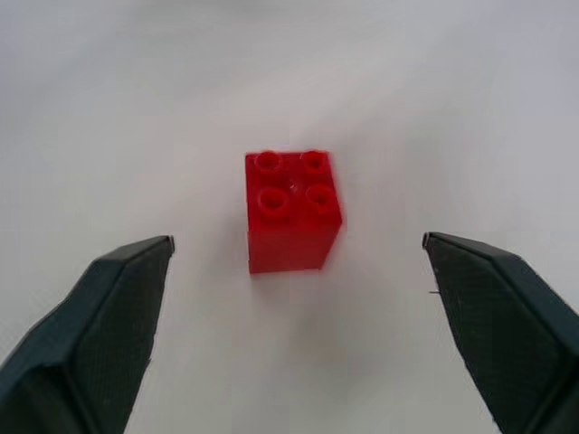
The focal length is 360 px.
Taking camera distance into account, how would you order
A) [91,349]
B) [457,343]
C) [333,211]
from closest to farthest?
[91,349]
[457,343]
[333,211]

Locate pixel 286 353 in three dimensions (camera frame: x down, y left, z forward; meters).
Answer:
(0.048, -0.001, 0.125)

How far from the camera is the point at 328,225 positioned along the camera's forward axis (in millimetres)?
113

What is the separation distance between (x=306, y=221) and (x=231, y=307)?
1.84 inches

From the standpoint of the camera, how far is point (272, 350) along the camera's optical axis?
0.126 metres

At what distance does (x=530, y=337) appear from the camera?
0.201 feet

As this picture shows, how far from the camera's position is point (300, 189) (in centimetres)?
12.1

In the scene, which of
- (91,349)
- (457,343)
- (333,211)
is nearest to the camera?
(91,349)

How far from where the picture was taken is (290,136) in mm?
180

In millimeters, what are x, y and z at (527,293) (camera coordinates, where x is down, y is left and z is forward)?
(14, -44, 64)

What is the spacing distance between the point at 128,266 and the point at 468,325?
7.5 centimetres

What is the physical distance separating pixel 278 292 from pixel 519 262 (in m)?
0.086

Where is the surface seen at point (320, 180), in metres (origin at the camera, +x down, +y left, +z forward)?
(-0.012, -0.012, 0.123)

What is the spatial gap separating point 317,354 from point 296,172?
0.064 metres

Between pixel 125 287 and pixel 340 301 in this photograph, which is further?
pixel 340 301

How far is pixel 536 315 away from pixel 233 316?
0.317 ft

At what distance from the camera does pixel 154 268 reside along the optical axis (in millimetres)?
87

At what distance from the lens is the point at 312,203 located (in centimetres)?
11.5

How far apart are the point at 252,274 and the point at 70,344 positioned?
3.51 inches

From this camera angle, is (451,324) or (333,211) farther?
(333,211)

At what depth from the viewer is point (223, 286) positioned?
13.8 cm

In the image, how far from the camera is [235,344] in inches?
4.95
